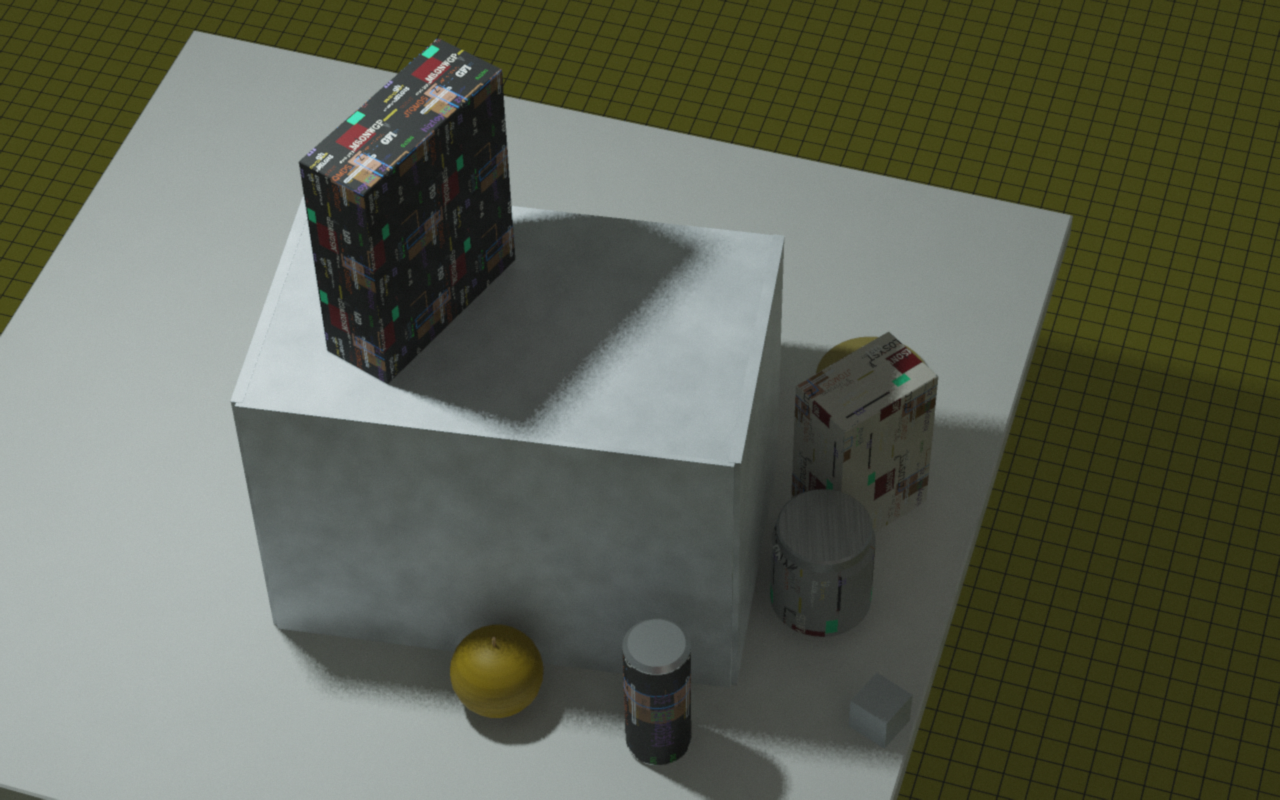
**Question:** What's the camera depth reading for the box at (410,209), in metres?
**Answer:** 2.04

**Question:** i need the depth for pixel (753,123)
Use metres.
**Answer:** 3.63

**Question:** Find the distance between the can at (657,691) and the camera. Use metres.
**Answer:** 2.15

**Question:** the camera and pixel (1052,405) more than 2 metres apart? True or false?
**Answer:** True.

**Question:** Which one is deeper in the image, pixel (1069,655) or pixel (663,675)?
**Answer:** pixel (1069,655)

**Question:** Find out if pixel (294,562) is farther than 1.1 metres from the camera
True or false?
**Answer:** True.

